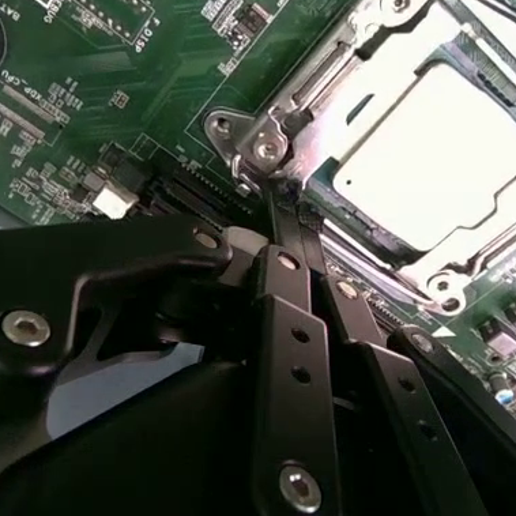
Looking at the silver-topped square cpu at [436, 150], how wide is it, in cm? around 4.2 cm
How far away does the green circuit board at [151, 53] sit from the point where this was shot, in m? around 0.136 m
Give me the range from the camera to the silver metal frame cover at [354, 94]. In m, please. around 0.132 m
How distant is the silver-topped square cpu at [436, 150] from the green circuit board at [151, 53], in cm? around 7.7 cm
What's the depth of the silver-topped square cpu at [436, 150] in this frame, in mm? around 139 mm
